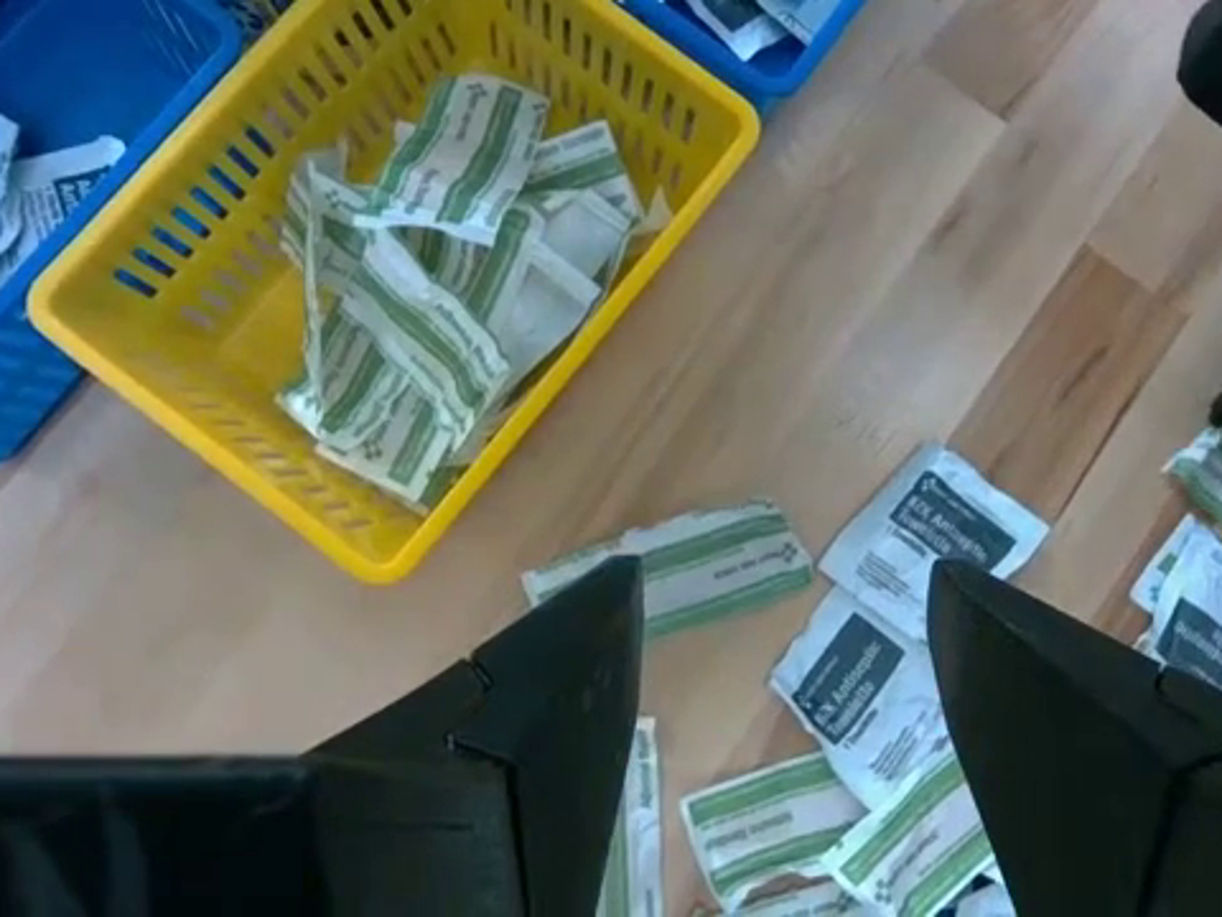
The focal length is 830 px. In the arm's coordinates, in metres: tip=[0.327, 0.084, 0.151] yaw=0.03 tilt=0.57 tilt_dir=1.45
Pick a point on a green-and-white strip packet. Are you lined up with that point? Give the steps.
Green-and-white strip packet: pixel (775, 816)
Where the gripper would land: (704, 627)
Gap right in the picture ≈ 0.021 m
Gap up in the picture ≈ -0.056 m
Picture right, in the arm's axes = (cos(yaw), sin(yaw)) = (cos(0.03), sin(0.03)) = (1.000, 0.030)
Picture up, in the arm's axes = (-sin(yaw), cos(yaw)) = (-0.030, 1.000)
Move = gap right × picture right + gap up × picture up = 0.021 × (1.000, 0.030) + (-0.056) × (-0.030, 1.000) = (0.023, -0.055) m
Target = tip + move = (0.327, 0.084) + (0.023, -0.055) = (0.350, 0.029) m
Length of the move = √(0.023² + (-0.055)²) = 0.060 m
Lined up (within 0.02 m)? 0.060 ≥ 0.02, so no
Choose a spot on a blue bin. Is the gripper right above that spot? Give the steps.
Blue bin: pixel (90, 67)
Where the gripper would land: (704, 627)
Gap right in the picture ≈ -0.193 m
Gap up in the picture ≈ 0.169 m
Picture right, in the arm's axes = (cos(yaw), sin(yaw)) = (cos(0.03), sin(0.03)) = (1.000, 0.030)
Picture up, in the arm's axes = (-sin(yaw), cos(yaw)) = (-0.030, 1.000)
Move = gap right × picture right + gap up × picture up = -0.193 × (1.000, 0.030) + 0.169 × (-0.030, 1.000) = (-0.198, 0.163) m
Target = tip + move = (0.327, 0.084) + (-0.198, 0.163) = (0.129, 0.247) m
Length of the move = √((-0.198)² + 0.163²) = 0.256 m
Lined up (within 0.02 m)? 0.256 ≥ 0.02, so no
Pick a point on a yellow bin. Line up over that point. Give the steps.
Yellow bin: pixel (169, 294)
Where the gripper would land: (704, 627)
Gap right in the picture ≈ -0.149 m
Gap up in the picture ≈ 0.088 m
Picture right, in the arm's axes = (cos(yaw), sin(yaw)) = (cos(0.03), sin(0.03)) = (1.000, 0.030)
Picture up, in the arm's axes = (-sin(yaw), cos(yaw)) = (-0.030, 1.000)
Move = gap right × picture right + gap up × picture up = -0.149 × (1.000, 0.030) + 0.088 × (-0.030, 1.000) = (-0.152, 0.084) m
Target = tip + move = (0.327, 0.084) + (-0.152, 0.084) = (0.175, 0.168) m
Length of the move = √((-0.152)² + 0.084²) = 0.174 m
Already lined up (within 0.02 m)? 0.174 ≥ 0.02, so no
